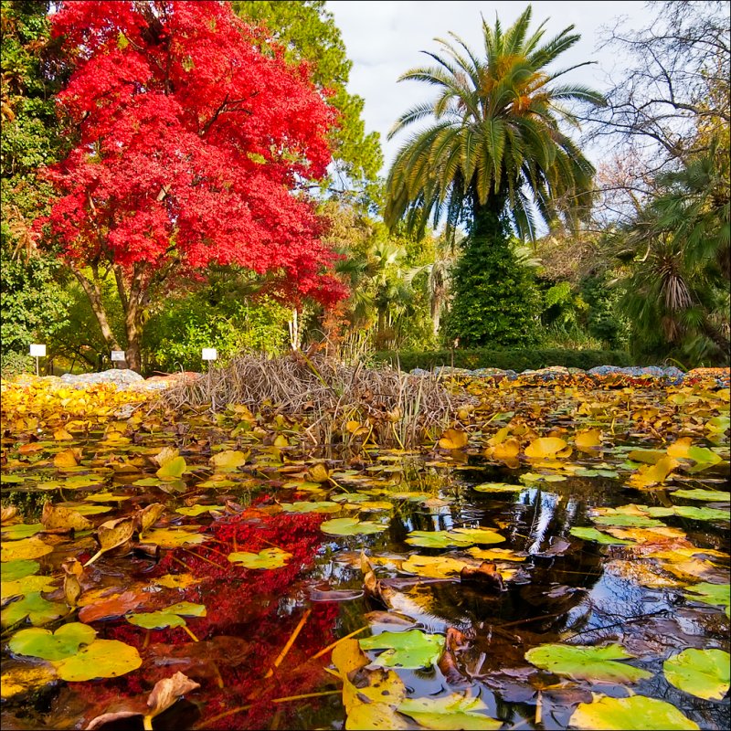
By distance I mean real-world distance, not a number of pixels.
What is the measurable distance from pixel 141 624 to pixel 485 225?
11.3 meters

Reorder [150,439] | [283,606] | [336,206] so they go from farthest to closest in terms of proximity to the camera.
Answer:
[336,206]
[150,439]
[283,606]

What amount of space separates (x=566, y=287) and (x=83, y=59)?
13.8 meters

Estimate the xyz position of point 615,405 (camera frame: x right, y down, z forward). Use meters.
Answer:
(1.86, 0.30, 4.08)

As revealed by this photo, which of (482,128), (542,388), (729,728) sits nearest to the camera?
(729,728)

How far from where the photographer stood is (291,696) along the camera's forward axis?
0.61 m

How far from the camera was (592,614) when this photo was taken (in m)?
0.81

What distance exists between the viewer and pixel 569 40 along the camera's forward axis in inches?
387

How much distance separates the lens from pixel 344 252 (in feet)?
50.3

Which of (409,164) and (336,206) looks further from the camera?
(336,206)

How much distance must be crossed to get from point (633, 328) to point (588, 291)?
7.15m

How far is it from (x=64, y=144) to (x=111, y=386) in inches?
182

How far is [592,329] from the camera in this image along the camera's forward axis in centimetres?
1705

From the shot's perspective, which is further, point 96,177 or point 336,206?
point 336,206

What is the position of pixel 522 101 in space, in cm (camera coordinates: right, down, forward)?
(292, -491, 1017)

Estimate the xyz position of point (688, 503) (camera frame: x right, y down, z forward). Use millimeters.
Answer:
(888, 381, 1503)

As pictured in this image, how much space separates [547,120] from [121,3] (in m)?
7.33

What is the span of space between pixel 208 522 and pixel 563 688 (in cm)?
94

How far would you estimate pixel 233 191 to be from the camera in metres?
8.04

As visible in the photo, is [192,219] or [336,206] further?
[336,206]

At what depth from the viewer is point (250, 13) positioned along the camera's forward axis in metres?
12.9

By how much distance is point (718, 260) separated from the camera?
778 centimetres

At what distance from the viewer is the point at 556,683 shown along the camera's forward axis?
629 mm
